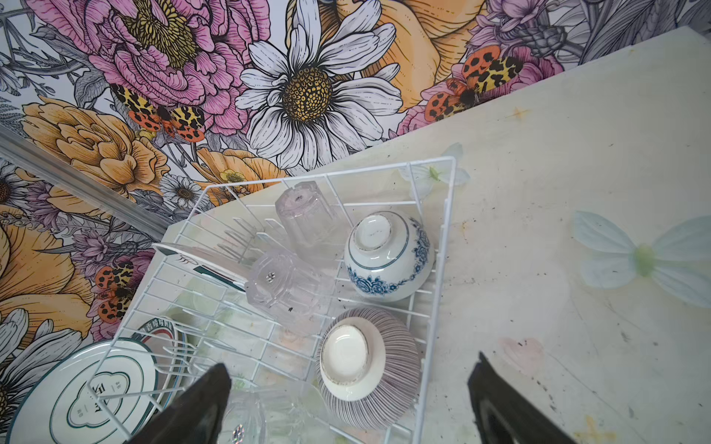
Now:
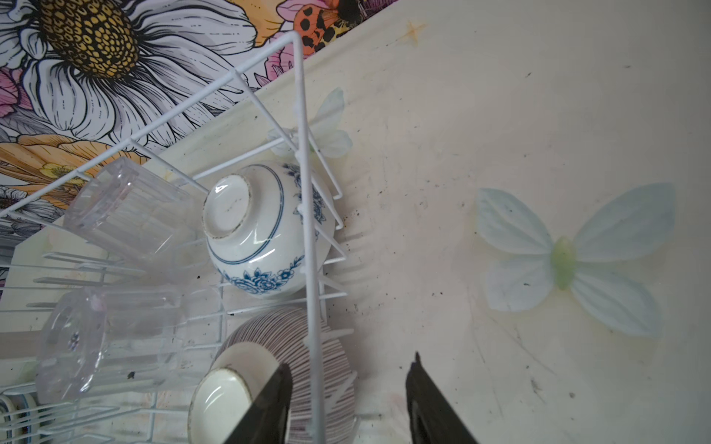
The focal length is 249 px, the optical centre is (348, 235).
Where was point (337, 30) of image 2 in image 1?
[455, 108]
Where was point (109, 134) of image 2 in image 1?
[277, 156]
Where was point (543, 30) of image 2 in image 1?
[621, 120]
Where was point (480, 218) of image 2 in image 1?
[575, 229]
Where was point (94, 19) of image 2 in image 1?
[314, 88]
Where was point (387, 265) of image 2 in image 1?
[499, 254]
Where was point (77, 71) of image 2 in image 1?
[285, 115]
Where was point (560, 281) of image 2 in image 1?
[642, 271]
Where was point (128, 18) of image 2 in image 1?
[332, 89]
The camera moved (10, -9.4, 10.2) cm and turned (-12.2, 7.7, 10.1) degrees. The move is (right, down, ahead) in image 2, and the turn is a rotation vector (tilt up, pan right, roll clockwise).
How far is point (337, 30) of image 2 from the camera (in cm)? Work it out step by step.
In image 1: (455, 108)
Lens distortion: small, but non-square pixels can throw off triangulation
Depth ≈ 30.9 cm
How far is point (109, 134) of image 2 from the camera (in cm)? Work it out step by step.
In image 1: (277, 156)
Lens distortion: small
Corrected for the turn = (277, 156) rotated by (12.2, -7.7, -10.1) degrees = (210, 106)
Shift in x = 210 − 109 = 101 px
Pixels from centre = 210 − 348 = -138 px
Depth = (focal length × move right − pixels from centre × move ahead) ÷ shift = (249 × 10 − (-138) × 10.2) ÷ 101 = (2490 − (-1407.6)) ÷ 101 = 3897.6 ÷ 101 = 38.6 cm
